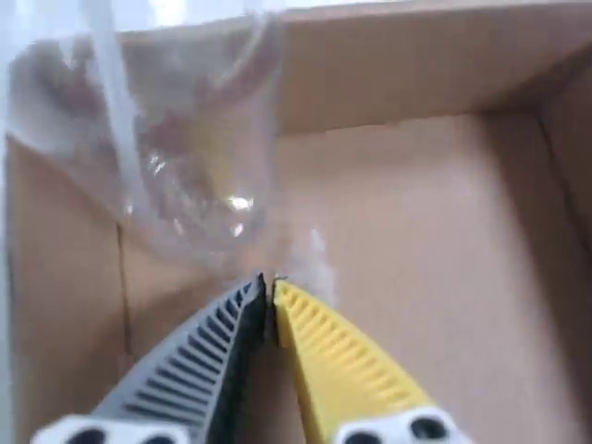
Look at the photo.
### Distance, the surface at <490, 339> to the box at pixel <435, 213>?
5.3 centimetres.

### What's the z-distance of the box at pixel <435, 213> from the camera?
17.2 centimetres.

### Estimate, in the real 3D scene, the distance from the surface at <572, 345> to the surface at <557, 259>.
3.3 centimetres.

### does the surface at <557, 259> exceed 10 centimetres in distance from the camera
Yes.

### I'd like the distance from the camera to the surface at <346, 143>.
17.9 centimetres.

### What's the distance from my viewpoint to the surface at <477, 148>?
18.1 centimetres.

